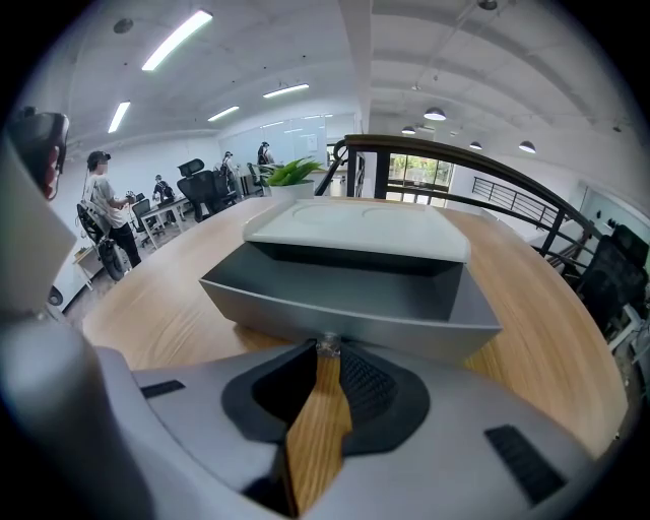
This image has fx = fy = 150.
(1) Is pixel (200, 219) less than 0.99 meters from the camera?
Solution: no
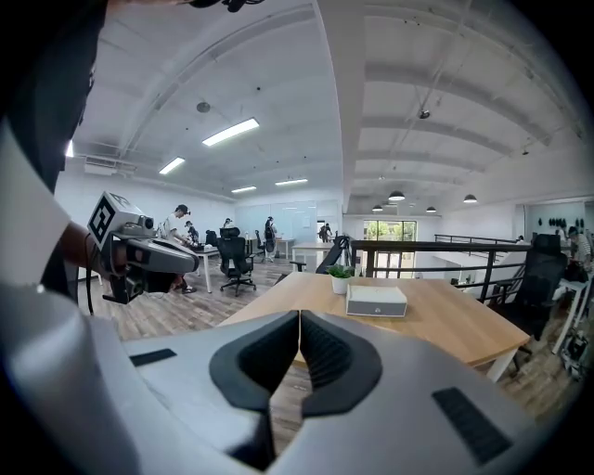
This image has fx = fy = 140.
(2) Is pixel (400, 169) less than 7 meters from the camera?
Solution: yes
